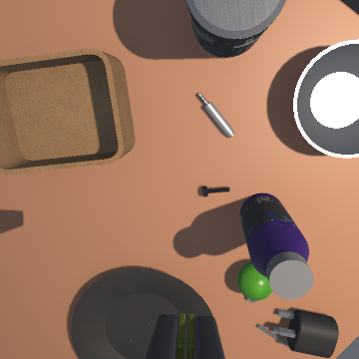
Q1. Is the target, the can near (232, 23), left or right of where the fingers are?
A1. Right.

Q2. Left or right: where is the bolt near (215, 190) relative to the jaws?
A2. Right.

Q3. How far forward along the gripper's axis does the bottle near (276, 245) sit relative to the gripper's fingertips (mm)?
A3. 144mm.

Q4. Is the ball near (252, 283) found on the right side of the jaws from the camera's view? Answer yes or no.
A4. Yes.

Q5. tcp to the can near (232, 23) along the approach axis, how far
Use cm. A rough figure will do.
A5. 13cm.

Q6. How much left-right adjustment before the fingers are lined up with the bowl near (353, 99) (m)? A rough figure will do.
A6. Right: 0.16m.

